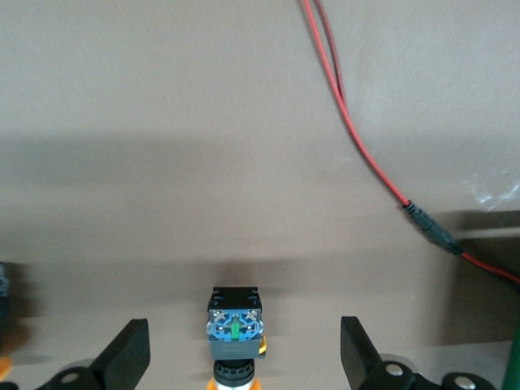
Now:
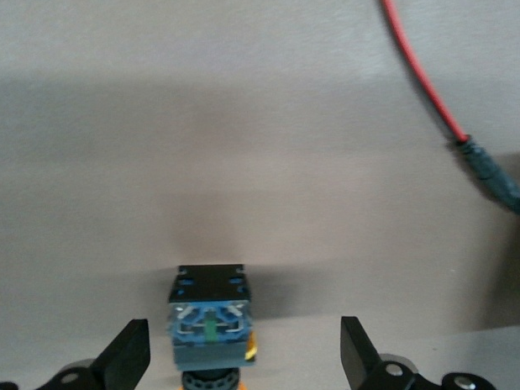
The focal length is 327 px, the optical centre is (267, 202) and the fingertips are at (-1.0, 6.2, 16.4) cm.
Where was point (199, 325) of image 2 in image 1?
[227, 326]
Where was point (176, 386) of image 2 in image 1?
[209, 378]
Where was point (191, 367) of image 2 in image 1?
[222, 357]
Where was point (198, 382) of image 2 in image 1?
[226, 369]
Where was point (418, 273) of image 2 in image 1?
[386, 297]
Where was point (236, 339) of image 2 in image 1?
[252, 337]
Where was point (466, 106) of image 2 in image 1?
[408, 182]
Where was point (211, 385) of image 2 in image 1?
[234, 371]
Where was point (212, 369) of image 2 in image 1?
[236, 359]
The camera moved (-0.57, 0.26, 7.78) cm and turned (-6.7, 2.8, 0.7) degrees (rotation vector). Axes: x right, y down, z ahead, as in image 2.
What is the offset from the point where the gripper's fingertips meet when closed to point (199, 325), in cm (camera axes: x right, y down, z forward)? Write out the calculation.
In image 1: (227, 326)
Lens distortion: small
With the camera's turn undone = (227, 326) rotated by (6.7, -2.8, -0.7) degrees = (214, 285)
Parallax in y = 285 - 325 = -40 px
Pixels from centre = 285 - 202 = 83 px
Depth = (focal length · move down - pixels from centre · move ahead) / parallax = (327 · 0.26 - 83 · 7.78) / (-40) = (85.02 - 645.74) / (-40) = -560.72 / (-40) = 14.0 cm
Right of the camera = (x - centre x) · depth / focal length = (199 - 267) · 14.0 / 327 = -2.9 cm
Down from the camera = (y - centre y) · depth / focal length = (325 - 202) · 14.0 / 327 = 5.3 cm
From the fingertips = (right, down, depth) - fingertips = (-2.9, 5.3, 14.0) - (-1.0, 6.2, 16.4) = (-1.9, -0.9, -2.4) cm
If I closed now, would that point be between the fingertips? maybe
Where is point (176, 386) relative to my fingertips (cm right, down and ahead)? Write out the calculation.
In image 1: (209, 378)
Lens distortion: small
With the camera's turn undone = (209, 378) rotated by (6.7, -2.8, -0.7) degrees = (198, 334)
Parallax in y = 334 - 386 = -52 px
Pixels from centre = 334 - 202 = 132 px
Depth = (focal length · move down - pixels from centre · move ahead) / parallax = (327 · 0.26 - 132 · 7.78) / (-52) = (85.02 - 1026.96) / (-52) = -941.94 / (-52) = 18.1 cm
Right of the camera ≈ -5.1 cm
Down from the camera ≈ 10.3 cm
From the fingertips = (right, down, depth) - fingertips = (-5.1, 10.3, 18.1) - (-1.0, 6.2, 16.4) = (-4.1, 4.1, 1.7) cm
If I closed now, would that point be between the fingertips? no
